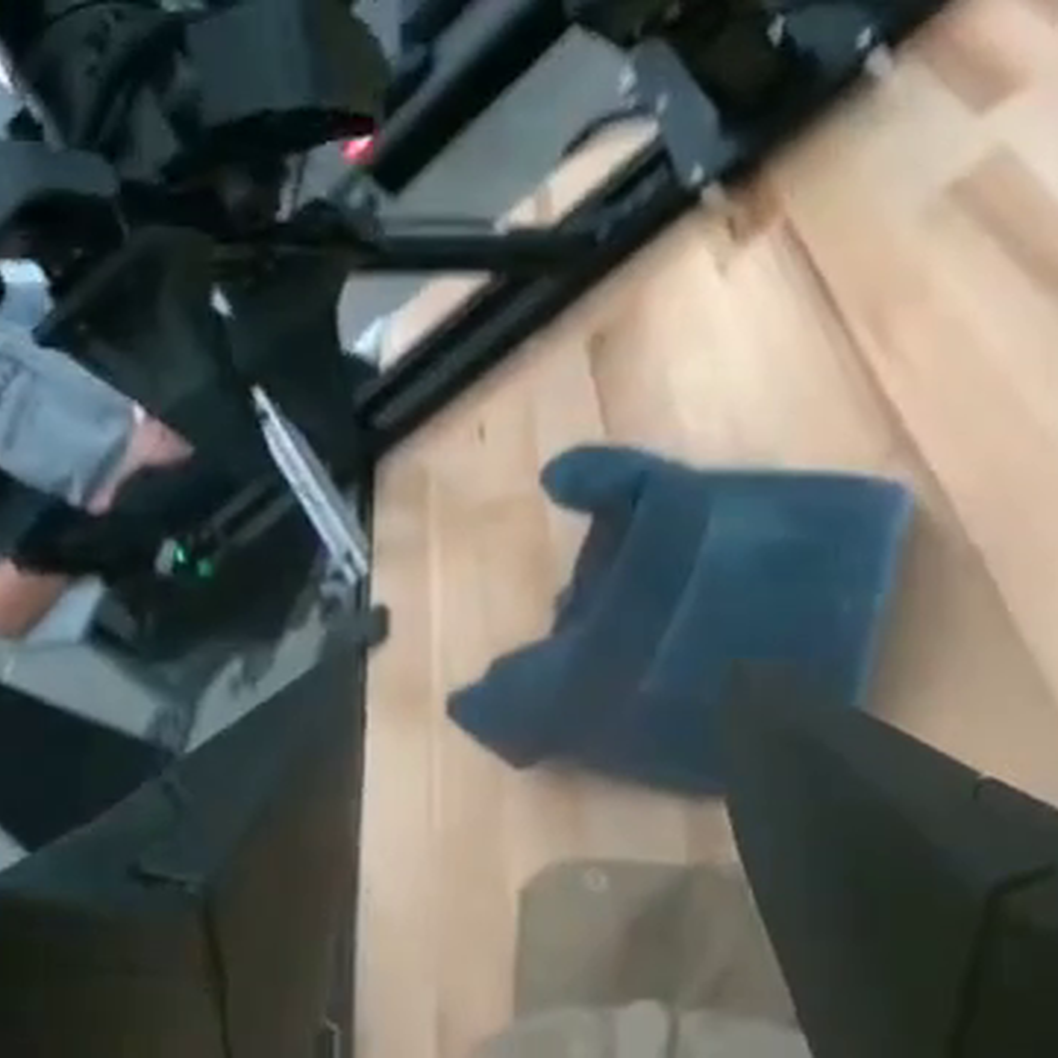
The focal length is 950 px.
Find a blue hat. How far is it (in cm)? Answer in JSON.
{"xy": [706, 615], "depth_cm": 35.7}
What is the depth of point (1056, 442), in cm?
33.8
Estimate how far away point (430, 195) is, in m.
0.901
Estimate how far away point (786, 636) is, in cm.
33.8
